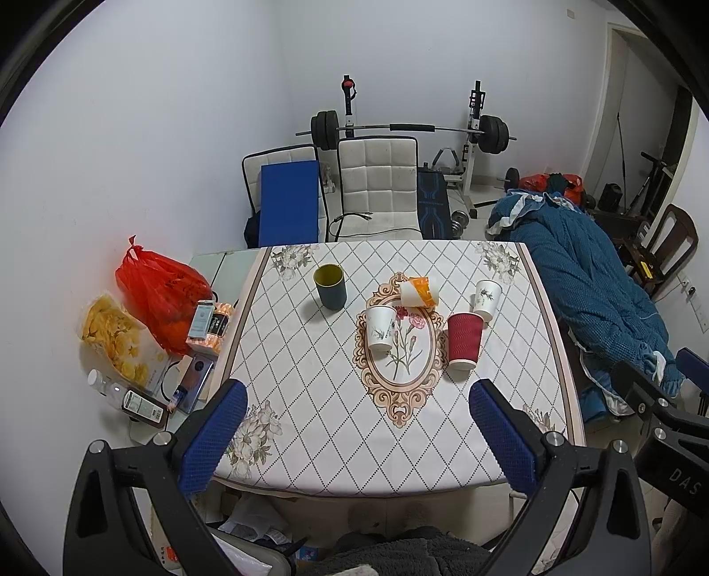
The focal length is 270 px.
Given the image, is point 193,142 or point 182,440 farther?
point 193,142

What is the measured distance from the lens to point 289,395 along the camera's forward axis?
57.2 cm

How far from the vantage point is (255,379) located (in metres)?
0.598

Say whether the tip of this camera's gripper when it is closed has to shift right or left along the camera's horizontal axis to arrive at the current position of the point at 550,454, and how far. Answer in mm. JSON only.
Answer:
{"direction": "right", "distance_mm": 63}

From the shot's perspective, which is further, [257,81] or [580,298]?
[257,81]

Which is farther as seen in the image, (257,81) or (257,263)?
(257,81)

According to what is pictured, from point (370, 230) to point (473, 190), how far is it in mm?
1583

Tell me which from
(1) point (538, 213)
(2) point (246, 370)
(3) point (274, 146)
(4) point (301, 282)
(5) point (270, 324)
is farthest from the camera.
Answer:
(3) point (274, 146)

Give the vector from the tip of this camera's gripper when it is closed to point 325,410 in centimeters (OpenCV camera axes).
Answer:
(-6.5, 19.7, 41.7)

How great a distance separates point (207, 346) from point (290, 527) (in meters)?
0.954

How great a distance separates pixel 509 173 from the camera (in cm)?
214.0

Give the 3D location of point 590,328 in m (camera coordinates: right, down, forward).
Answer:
(1.117, 0.131, 0.938)

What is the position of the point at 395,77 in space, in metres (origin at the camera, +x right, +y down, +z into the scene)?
(0.306, -1.757, 1.582)

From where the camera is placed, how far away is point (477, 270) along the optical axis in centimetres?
74.5

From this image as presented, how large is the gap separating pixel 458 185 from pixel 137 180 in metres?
2.461

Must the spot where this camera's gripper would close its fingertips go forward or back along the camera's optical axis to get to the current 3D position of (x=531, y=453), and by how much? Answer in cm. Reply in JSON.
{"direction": "back", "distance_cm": 6.6}

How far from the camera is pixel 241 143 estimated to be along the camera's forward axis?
116.4 centimetres

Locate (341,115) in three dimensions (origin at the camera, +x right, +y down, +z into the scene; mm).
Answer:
(-123, -1535, 1868)

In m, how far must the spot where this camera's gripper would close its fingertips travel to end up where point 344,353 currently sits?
0.504

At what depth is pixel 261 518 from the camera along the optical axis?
0.836 m

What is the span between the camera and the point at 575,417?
45.4 centimetres

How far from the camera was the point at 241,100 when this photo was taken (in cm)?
105.1

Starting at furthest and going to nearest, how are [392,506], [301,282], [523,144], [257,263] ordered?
[523,144] → [392,506] → [257,263] → [301,282]

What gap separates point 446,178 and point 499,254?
5.794 feet

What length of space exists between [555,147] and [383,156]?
6.986 feet

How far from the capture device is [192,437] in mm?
73

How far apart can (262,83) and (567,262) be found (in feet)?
6.968
